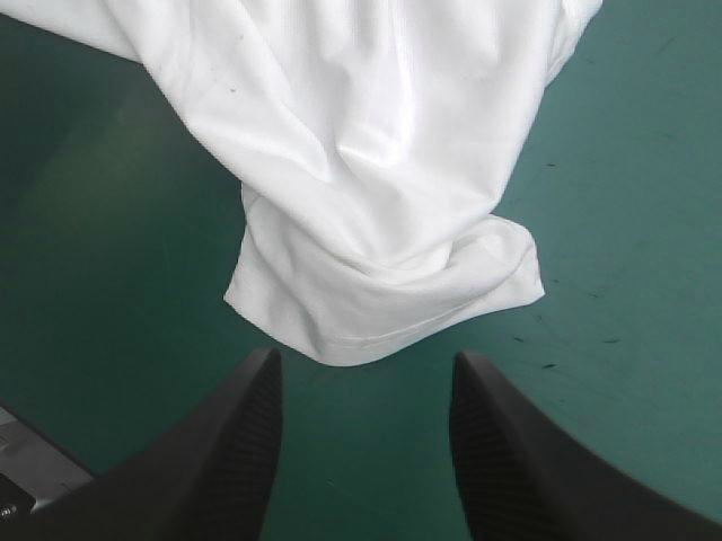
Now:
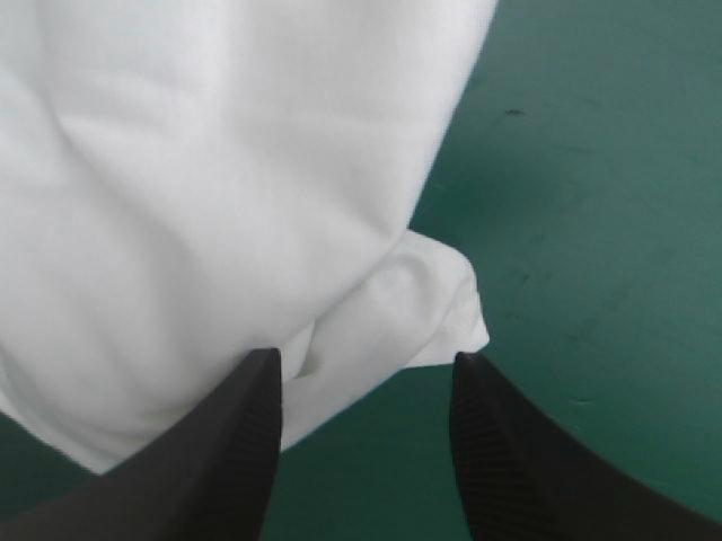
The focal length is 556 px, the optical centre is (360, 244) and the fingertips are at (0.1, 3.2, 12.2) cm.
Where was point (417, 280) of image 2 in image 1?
[504, 241]
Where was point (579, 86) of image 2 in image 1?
[582, 152]
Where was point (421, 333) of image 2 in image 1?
[507, 267]
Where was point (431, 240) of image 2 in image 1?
[509, 221]
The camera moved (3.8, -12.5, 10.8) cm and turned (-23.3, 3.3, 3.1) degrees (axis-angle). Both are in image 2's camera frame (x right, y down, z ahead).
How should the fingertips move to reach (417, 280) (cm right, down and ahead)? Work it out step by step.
Same point in image 1: (504, 241)
Lens distortion: small
Without the rotation = (504, 241) rotated by (23.3, -3.3, -3.1) degrees = (475, -5)
Disparity in y = -5 - 280 = -285 px
Pixels from centre = -5 - 244 = -249 px
Depth = (focal length × move down - pixels from centre × move ahead) / disparity = (556 × (-12.5) - (-249) × 10.8) / (-285) = (-6950 - (-2689.2)) / (-285) = -4260.8 / (-285) = 15.0 cm
Right of the camera = (x - centre x) × depth / focal length = (417 - 360) × 15.0 / 556 = 1.5 cm
Down from the camera = (y - centre y) × depth / focal length = (280 - 244) × 15.0 / 556 = 1.0 cm
Offset = (right, down, depth) - fingertips = (1.5, 1.0, 15.0) - (0.1, 3.2, 12.2) = (1.4, -2.2, 2.8) cm
Would the fingertips close on that exact spot? no
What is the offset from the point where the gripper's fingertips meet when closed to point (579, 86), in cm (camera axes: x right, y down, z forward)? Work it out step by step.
Same point in image 1: (582, 152)
Lens distortion: small
Without the rotation = (582, 152) rotated by (23.3, -3.3, -3.1) degrees = (568, -121)
Disparity in y = -121 - 86 = -207 px
Pixels from centre = -121 - 244 = -365 px
Depth = (focal length × move down - pixels from centre × move ahead) / disparity = (556 × (-12.5) - (-365) × 10.8) / (-207) = (-6950 - (-3942)) / (-207) = -3008 / (-207) = 14.5 cm
Right of the camera = (x - centre x) × depth / focal length = (579 - 360) × 14.5 / 556 = 5.7 cm
Down from the camera = (y - centre y) × depth / focal length = (86 - 244) × 14.5 / 556 = -4.1 cm
Offset = (right, down, depth) - fingertips = (5.7, -4.1, 14.5) - (0.1, 3.2, 12.2) = (5.6, -7.3, 2.3) cm
Would the fingertips close on that exact spot? no
